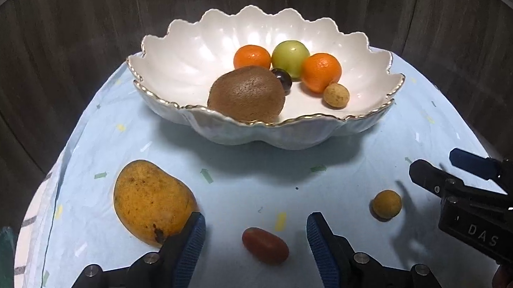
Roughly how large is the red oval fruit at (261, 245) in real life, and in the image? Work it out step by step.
True size ~ 3.0 cm
Edge pixels: (241, 236), (288, 257)
Size in pixels = sqrt((288 - 241)**2 + (257 - 236)**2) = 51 px
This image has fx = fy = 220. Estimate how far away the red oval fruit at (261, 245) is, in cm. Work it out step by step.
Distance = focal length * true size / size in pixels = 220 * 3.0 / 51 = 12.9 cm
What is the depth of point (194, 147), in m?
0.185
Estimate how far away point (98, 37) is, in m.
0.306
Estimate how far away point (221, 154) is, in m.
0.181
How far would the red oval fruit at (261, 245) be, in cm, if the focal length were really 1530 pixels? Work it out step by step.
Distance = focal length * true size / size in pixels = 1530 * 3.0 / 51 = 90.0 cm
